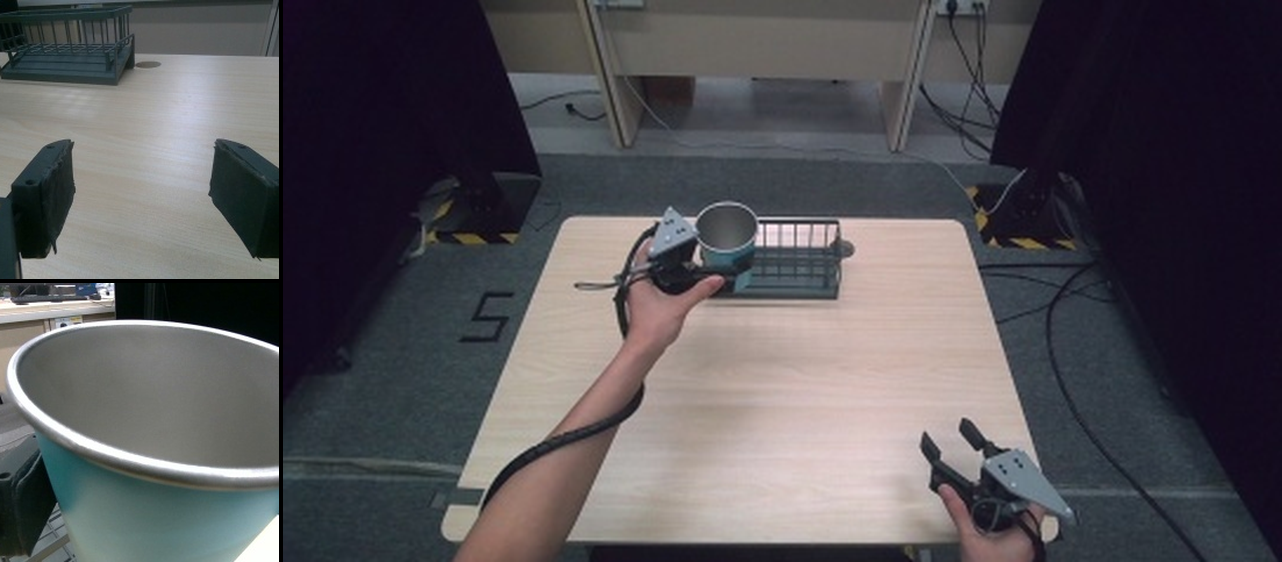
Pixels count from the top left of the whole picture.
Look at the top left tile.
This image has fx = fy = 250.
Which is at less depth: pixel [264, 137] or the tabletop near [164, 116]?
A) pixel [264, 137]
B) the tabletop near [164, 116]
A
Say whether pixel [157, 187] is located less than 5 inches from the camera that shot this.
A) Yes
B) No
B
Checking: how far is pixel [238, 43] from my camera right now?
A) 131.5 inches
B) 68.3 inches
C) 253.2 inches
B
